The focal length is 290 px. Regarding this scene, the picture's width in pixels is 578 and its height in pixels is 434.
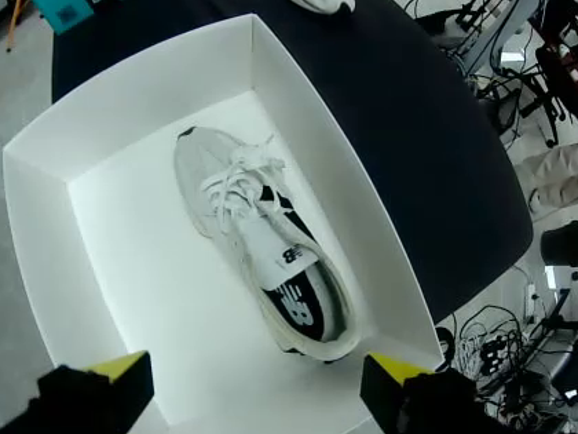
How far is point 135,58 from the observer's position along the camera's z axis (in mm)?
227

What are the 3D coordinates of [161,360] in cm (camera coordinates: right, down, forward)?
(-15.3, 17.2, 29.7)

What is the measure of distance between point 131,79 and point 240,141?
15.9cm

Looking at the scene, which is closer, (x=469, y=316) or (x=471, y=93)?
(x=471, y=93)

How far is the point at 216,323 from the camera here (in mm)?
315

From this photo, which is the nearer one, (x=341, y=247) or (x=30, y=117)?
(x=341, y=247)

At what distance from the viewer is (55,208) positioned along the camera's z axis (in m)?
0.27

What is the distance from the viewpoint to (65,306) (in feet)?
0.71

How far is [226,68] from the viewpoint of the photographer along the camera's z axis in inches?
12.39

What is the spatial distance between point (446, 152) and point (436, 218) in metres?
0.11

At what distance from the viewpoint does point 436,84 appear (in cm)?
43.6

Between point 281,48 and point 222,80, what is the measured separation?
0.12m

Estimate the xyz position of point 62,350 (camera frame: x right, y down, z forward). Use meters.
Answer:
(-0.201, 0.114, 0.180)

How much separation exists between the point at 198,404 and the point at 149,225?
0.23 meters

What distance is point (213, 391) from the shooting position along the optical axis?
0.29 metres

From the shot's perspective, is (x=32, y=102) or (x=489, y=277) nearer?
(x=489, y=277)

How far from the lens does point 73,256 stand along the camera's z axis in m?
0.27

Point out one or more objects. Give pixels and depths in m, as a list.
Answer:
- white shoebox [43,248]: 0.218 m
- mat [413,124]: 0.407 m
